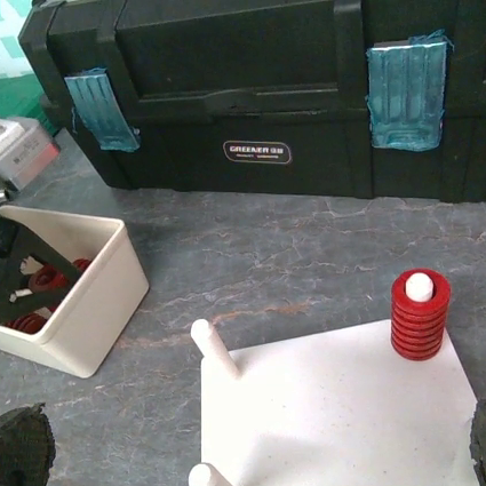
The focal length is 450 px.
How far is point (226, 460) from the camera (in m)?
0.249
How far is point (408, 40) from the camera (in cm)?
25.0
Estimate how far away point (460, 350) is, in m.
0.272
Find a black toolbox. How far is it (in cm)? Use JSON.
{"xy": [241, 94], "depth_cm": 31.1}
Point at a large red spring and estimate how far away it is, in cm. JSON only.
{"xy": [416, 323], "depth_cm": 23.0}
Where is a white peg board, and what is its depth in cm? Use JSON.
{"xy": [341, 435], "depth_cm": 24.3}
